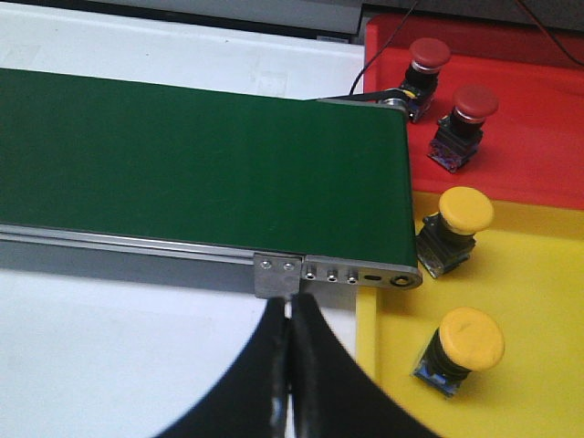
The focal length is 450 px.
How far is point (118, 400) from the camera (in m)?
0.308
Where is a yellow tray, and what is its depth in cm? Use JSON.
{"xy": [522, 276], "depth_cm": 37.2}
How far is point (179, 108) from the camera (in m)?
0.367
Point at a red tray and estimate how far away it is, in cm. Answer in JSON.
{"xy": [527, 161], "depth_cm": 44.4}
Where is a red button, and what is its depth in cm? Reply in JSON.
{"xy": [431, 52], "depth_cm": 41.6}
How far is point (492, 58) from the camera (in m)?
0.536
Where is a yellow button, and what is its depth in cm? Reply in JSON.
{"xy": [471, 338], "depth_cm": 26.5}
